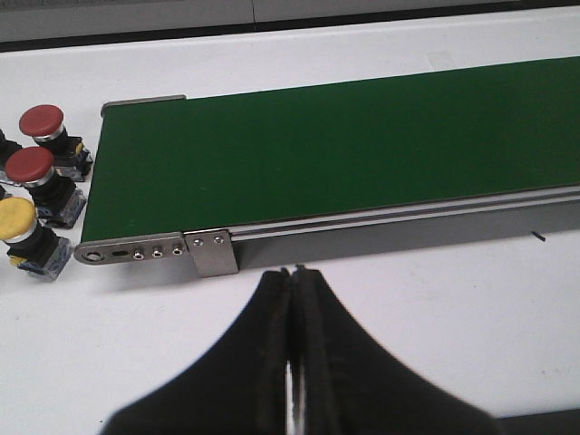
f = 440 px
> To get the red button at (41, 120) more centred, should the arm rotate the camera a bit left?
yes
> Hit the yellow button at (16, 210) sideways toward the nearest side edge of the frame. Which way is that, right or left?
left
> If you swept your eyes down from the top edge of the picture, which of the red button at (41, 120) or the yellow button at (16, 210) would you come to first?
the red button
